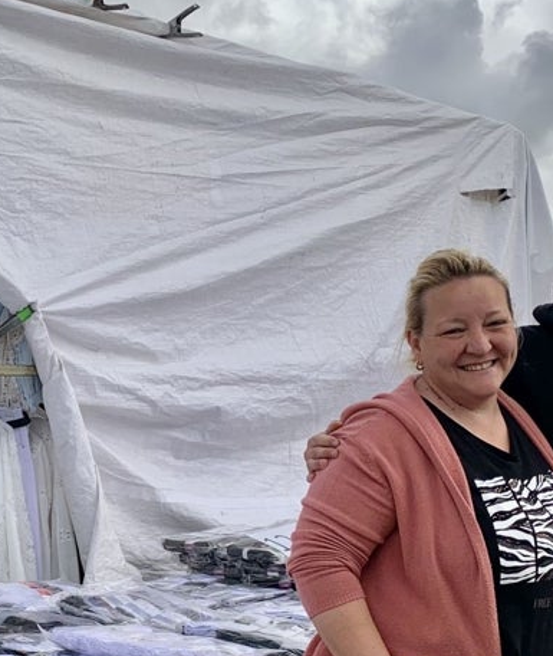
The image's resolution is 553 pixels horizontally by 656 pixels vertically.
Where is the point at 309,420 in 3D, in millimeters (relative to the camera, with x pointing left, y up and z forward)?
(-114, -319, 3723)

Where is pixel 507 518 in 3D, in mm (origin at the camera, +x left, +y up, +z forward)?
(-346, -284, 1599)

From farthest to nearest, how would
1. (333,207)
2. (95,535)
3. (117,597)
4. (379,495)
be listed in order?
1. (333,207)
2. (95,535)
3. (117,597)
4. (379,495)

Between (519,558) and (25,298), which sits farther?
(25,298)

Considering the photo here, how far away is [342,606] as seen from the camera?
1526 millimetres

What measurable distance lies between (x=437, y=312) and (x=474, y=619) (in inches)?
18.7

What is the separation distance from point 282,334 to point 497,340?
2025 mm

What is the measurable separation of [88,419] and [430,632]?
1848 millimetres

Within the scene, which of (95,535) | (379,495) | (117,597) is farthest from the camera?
(95,535)

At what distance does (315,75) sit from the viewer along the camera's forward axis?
3.78 meters

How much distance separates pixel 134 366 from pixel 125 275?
27 cm

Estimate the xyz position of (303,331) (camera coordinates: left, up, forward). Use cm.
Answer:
(-9, -1, 375)

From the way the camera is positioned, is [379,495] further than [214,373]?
No

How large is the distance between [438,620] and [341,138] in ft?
8.43

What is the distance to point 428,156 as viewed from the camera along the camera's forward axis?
4.10 m

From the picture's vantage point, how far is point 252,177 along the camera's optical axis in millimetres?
3650

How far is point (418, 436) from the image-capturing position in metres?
1.60

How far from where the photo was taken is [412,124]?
4.07 m

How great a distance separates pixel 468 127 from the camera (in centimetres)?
421

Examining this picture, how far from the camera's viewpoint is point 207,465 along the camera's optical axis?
3.47m

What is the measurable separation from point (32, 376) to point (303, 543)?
1816mm

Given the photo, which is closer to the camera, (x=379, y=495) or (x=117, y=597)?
(x=379, y=495)

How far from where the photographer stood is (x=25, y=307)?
308 cm
